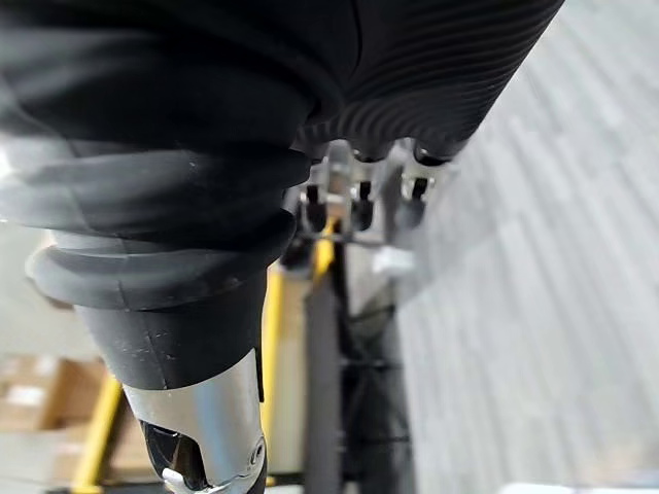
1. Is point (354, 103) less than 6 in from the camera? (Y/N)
Y
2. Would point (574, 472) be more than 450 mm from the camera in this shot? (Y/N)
Y
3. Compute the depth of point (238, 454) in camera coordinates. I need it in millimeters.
95 mm
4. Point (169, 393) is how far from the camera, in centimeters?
7.3 cm
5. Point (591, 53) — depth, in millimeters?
808 mm
